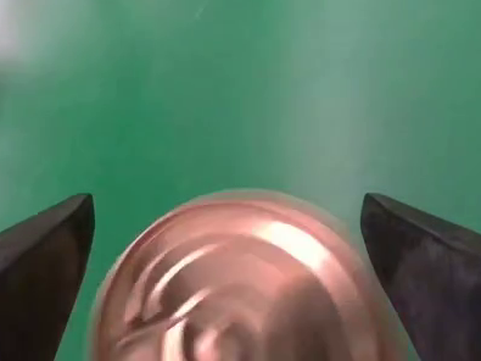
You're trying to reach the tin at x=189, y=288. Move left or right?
left
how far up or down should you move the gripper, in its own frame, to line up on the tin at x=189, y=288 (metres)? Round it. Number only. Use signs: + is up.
-0.02
